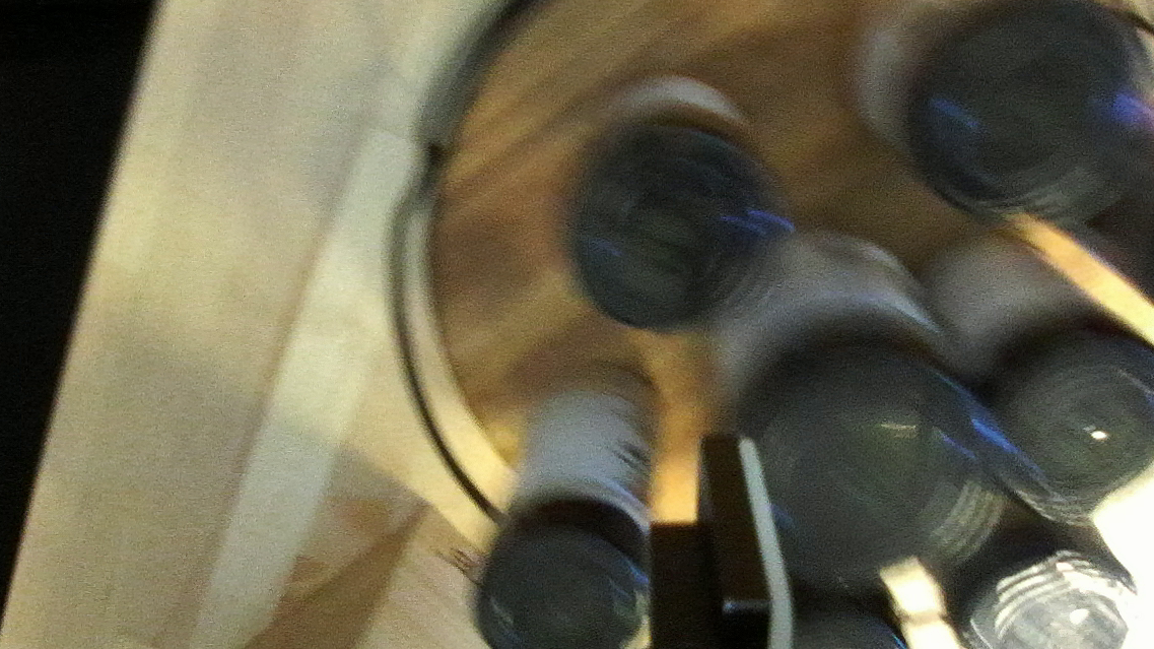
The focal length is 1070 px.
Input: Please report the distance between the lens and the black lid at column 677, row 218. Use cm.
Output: 21.4 cm
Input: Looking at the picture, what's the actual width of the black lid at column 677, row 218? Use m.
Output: 0.039 m
